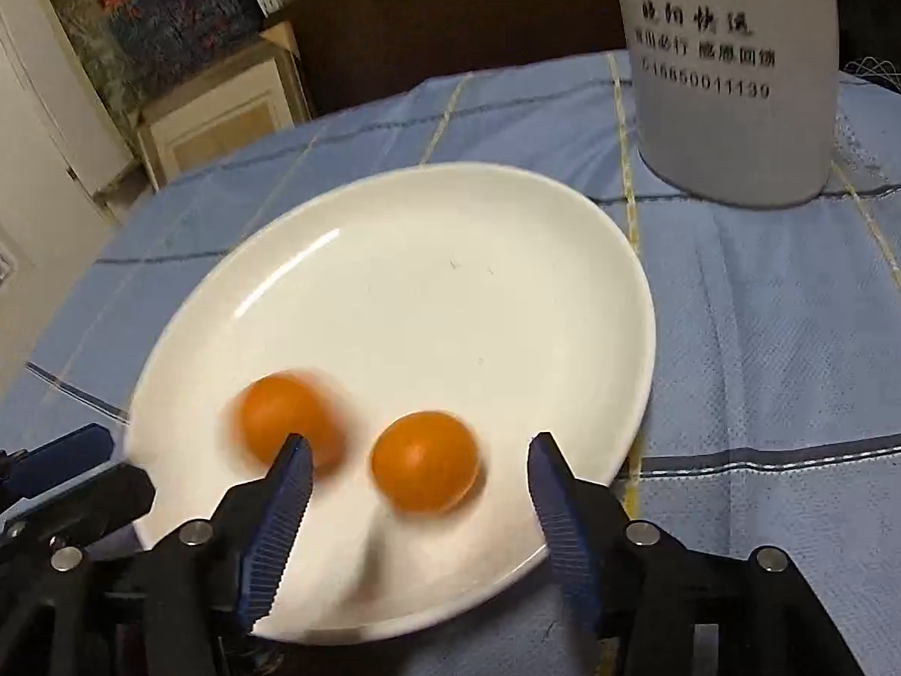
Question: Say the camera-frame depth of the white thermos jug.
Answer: Approximately 131 mm.

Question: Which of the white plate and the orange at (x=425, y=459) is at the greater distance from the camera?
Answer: The white plate.

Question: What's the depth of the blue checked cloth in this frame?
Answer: Approximately 132 mm.

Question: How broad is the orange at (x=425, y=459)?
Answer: Approximately 36 mm.

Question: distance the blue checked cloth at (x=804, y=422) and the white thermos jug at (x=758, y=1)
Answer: Approximately 184 mm.

